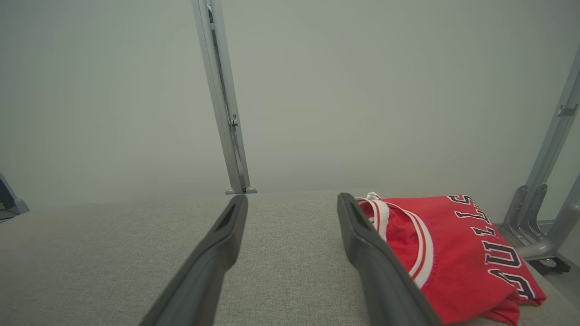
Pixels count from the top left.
1. How far off is the garment at x=453, y=253 from whoever took this picture? Use a full sentence.
The z-distance from the camera to the garment at x=453, y=253 is 0.236 m.
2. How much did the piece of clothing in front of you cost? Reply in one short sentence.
I can't tell its price from the photo.
3. Judging by depth only, is the spot at pixel x=351, y=233 nearer to the viewer than the spot at pixel x=465, y=168? Reply YES or NO.
YES
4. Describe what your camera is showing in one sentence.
Two dark gripper fingers reach over a light grey surface where a red garment with white trim and dark lettering lies bunched up on the right, with metal posts and a plain pale wall behind.
5. Could you estimate how far the spot at pixel x=227, y=32 is from the camera? Use a full sentence.
The camera depth at the spot at pixel x=227, y=32 is 0.630 m.
6. What is the depth separation between the spot at pixel x=171, y=242 and the spot at pixel x=120, y=56, the farther of the two? Use a full sentence.
The depth of the spot at pixel x=120, y=56 minus the depth of the spot at pixel x=171, y=242 comes out to 0.298 m.
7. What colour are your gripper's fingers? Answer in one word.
Grey
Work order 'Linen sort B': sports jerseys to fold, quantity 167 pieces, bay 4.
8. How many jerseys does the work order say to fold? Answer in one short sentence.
The work order says to fold 167 pieces.
